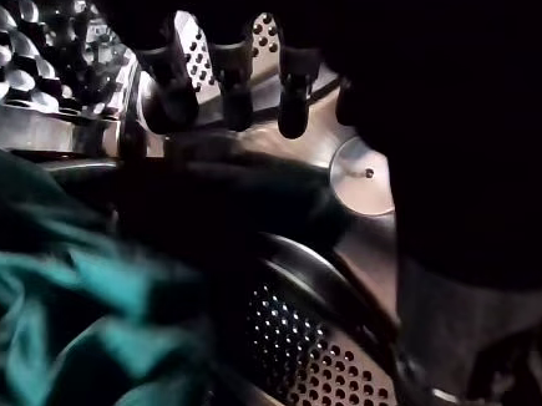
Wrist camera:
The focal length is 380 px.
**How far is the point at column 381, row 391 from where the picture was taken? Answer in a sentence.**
The distance between the lens and the point at column 381, row 391 is 0.397 metres.

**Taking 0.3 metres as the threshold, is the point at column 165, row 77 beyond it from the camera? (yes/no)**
No

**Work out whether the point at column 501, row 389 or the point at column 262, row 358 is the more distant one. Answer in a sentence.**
Comparing the point at column 262, row 358 and the point at column 501, row 389, the more distant object is the point at column 262, row 358.

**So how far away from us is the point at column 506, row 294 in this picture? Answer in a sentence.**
The depth of the point at column 506, row 294 is 0.085 metres.

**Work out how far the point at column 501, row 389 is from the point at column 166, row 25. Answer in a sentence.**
The segment joining the point at column 501, row 389 and the point at column 166, row 25 has a length of 0.135 metres.

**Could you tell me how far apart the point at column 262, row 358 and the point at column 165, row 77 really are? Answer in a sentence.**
The distance separating the point at column 262, row 358 and the point at column 165, row 77 is roughly 0.391 metres.

